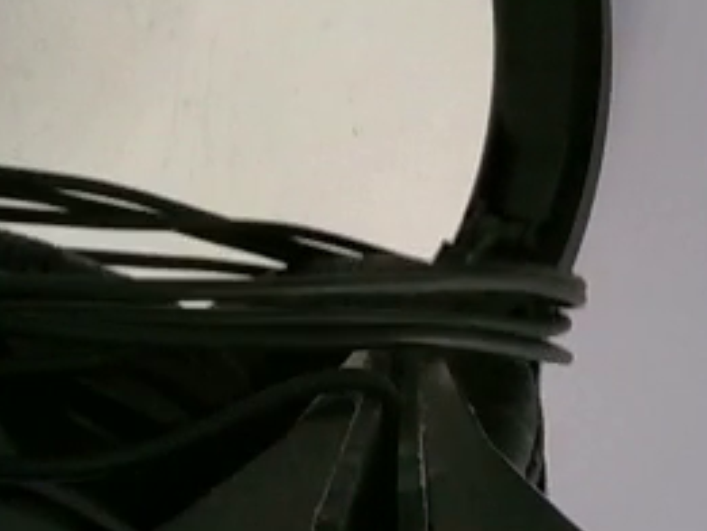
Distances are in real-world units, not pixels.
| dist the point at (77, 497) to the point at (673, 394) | 52.8 cm |
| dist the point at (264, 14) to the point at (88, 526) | 26.4 cm |
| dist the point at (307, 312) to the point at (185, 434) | 2.2 cm |
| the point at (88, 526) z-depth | 13.4 cm |
